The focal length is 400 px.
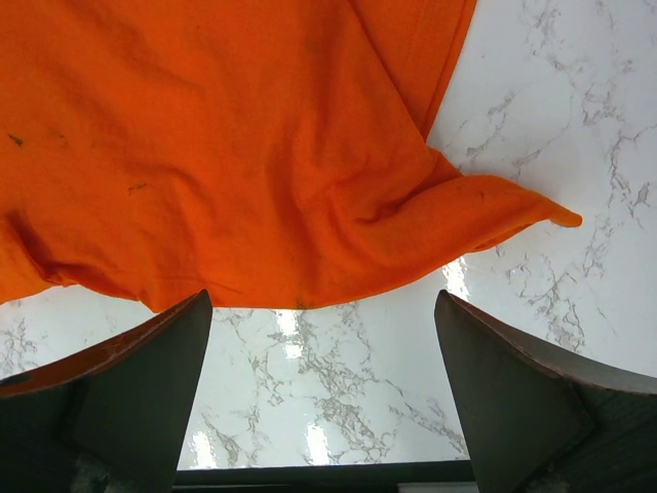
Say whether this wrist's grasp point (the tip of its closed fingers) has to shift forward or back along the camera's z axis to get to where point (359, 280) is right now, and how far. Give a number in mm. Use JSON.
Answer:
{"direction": "forward", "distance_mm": 107}

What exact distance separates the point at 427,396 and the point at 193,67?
0.868 ft

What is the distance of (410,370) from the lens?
27.4 cm

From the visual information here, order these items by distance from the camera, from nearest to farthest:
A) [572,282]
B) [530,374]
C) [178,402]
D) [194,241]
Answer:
[530,374] → [178,402] → [572,282] → [194,241]

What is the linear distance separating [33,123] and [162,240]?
12.1 centimetres

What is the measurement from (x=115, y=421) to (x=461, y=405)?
96 mm

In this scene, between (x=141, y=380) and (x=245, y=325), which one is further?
(x=245, y=325)

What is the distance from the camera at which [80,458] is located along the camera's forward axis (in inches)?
2.83

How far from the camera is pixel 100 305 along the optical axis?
307mm

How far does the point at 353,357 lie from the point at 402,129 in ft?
0.507

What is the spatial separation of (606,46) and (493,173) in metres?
0.083

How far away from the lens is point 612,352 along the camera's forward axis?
9.71 inches

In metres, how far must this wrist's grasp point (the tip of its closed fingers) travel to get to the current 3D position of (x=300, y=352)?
0.148

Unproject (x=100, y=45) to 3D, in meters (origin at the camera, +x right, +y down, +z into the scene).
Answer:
(-0.144, -0.128, 0.252)

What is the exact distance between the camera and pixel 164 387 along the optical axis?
0.354 ft

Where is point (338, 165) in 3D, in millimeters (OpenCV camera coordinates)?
(7, -48, 236)

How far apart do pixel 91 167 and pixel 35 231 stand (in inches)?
2.74

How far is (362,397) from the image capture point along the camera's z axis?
28.6cm

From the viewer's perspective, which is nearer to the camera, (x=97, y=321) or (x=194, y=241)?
(x=194, y=241)

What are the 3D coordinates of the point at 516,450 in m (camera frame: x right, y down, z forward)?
(0.042, 0.045, 0.087)

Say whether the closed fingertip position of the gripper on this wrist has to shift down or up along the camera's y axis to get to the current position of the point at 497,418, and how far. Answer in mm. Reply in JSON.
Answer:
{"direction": "down", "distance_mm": 21}

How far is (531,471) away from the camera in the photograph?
8.1cm

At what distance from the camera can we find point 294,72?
23.3 cm

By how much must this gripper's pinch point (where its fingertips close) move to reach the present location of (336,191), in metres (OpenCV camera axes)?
(0.008, -0.054, 0.089)

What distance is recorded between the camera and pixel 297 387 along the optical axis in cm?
29.3

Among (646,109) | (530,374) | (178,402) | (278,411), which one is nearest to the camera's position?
(530,374)

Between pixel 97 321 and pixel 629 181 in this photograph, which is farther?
pixel 97 321
